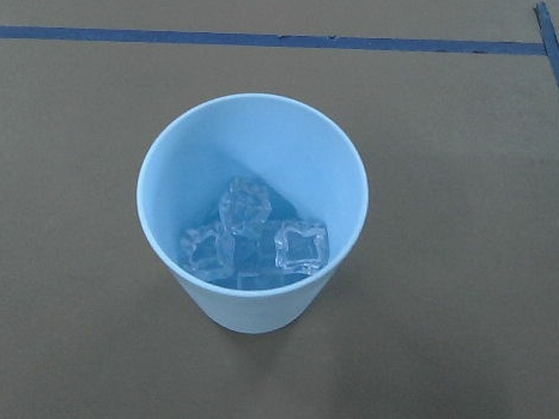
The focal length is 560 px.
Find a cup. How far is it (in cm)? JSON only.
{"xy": [271, 139], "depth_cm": 22.3}
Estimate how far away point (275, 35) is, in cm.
33.9
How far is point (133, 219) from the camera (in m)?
0.270
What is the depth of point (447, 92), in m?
0.318
